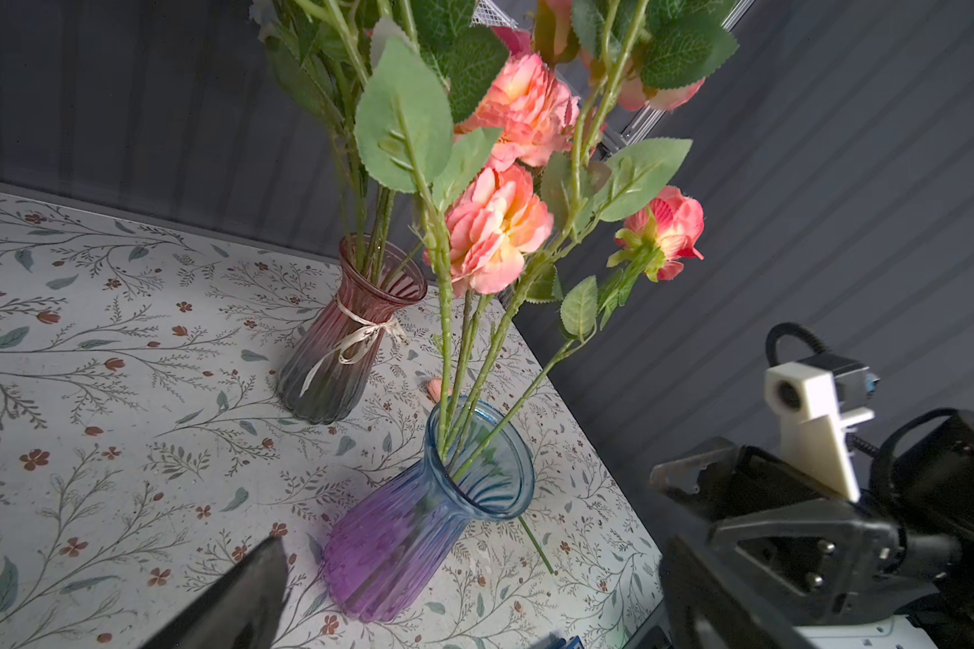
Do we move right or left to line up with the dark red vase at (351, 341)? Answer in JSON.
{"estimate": "left"}
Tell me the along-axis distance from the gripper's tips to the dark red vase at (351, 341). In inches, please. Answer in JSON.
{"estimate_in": 11.8}
